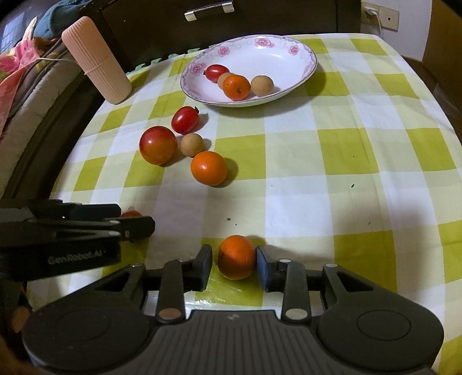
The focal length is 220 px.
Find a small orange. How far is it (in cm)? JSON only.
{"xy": [237, 256], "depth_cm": 12.8}
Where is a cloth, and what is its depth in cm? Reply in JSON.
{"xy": [360, 161], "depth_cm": 17.9}
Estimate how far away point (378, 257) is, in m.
0.141
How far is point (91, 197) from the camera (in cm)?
24.3
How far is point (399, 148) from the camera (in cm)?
17.1
